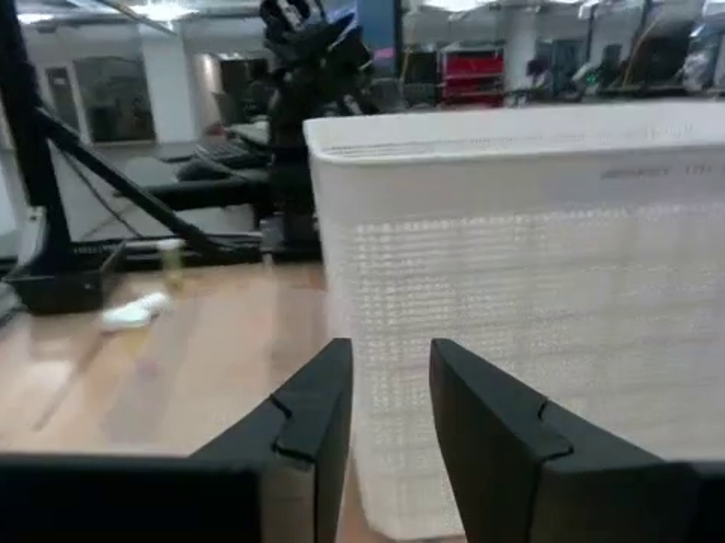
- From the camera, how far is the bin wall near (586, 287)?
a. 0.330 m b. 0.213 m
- b
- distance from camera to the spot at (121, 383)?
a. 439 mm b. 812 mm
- a
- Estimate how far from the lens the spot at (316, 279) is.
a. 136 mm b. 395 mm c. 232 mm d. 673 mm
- d
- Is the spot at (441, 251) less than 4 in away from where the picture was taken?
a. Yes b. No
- b
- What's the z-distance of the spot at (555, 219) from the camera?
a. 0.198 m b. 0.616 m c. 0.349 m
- a
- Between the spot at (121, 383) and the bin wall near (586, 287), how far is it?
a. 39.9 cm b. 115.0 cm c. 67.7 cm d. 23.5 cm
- a
